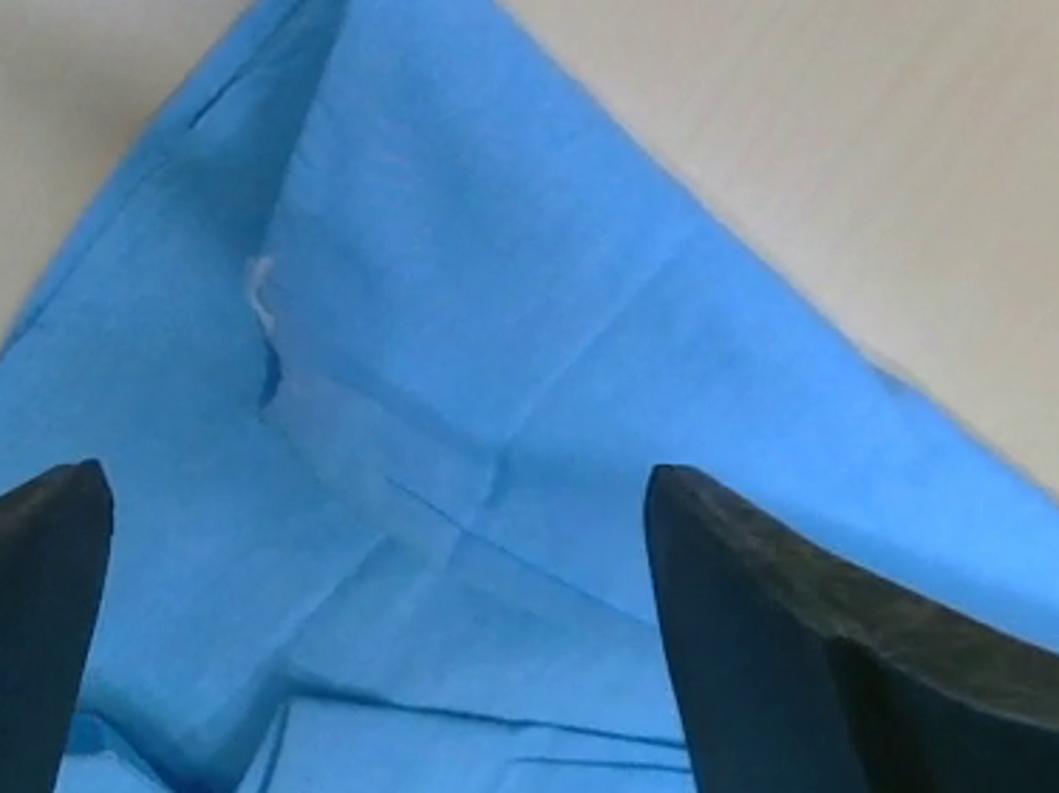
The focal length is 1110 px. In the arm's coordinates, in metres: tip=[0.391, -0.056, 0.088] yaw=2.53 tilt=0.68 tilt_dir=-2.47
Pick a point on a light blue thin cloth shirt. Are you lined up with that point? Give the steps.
Light blue thin cloth shirt: at (383, 329)
Where the gripper would land if lowered vertically: (318, 386)
Offset right in the picture: about 0.013 m
Offset up in the picture: about 0.010 m
Picture right, in the arm's axes = (cos(yaw), sin(yaw)) = (cos(2.53), sin(2.53)) = (-0.819, 0.574)
Picture up, in the arm's axes = (-sin(yaw), cos(yaw)) = (-0.574, -0.819)
Move = offset right * picture right + offset up * picture up = 0.013 * (-0.819, 0.574) + 0.010 * (-0.574, -0.819) = (-0.016, -0.001) m
New position = tip + move = (0.391, -0.056) + (-0.016, -0.001) = (0.375, -0.057) m
Length of the move = sqrt((-0.016)^2 + (-0.001)^2) = 0.016 m
Lined up (within 0.02 m)? 0.016 < 0.02, so yes
